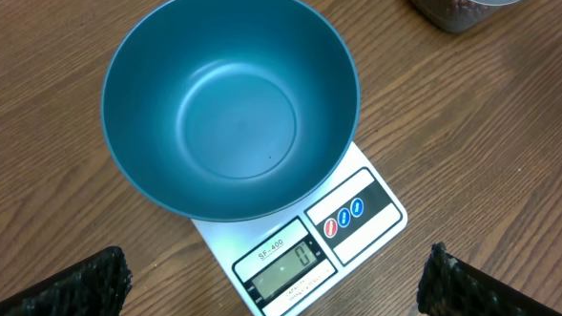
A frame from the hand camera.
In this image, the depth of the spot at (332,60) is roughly 0.22 m.
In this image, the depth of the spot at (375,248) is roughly 0.26 m.
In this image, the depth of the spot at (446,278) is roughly 0.08 m.
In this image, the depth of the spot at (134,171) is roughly 0.19 m.
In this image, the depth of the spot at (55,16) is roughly 0.34 m.
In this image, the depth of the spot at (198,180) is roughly 0.24 m.
